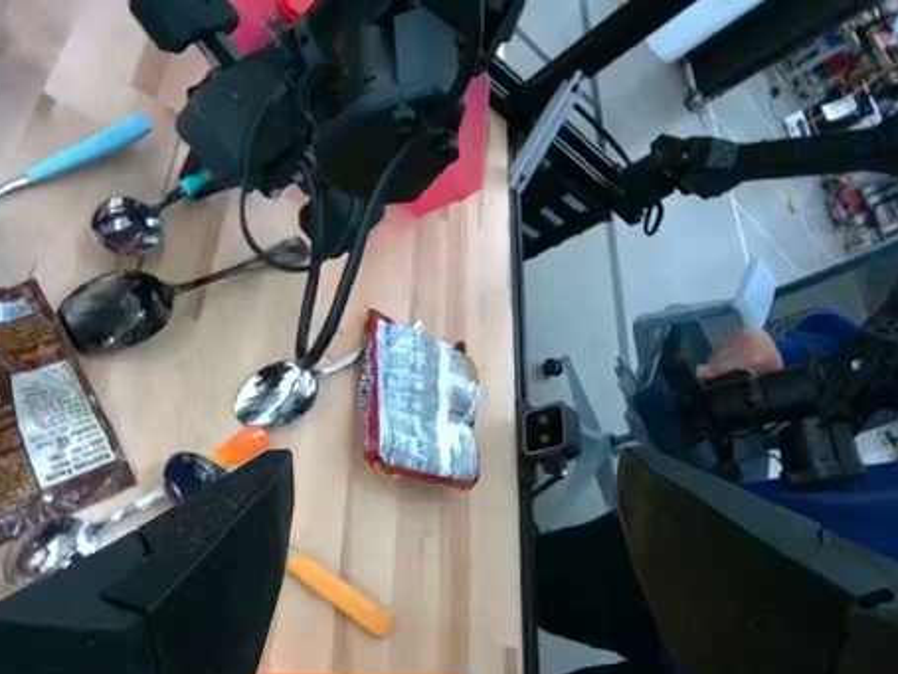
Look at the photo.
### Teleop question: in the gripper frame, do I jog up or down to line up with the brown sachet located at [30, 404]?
The gripper should go down.

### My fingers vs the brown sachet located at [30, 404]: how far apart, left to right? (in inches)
8 in to the left, roughly.

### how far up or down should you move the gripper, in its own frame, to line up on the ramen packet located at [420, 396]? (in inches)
It's 5 in down.

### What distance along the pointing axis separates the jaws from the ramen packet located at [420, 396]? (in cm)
About 36 cm.

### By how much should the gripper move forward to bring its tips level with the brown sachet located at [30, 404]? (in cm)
20 cm in the pointing direction.

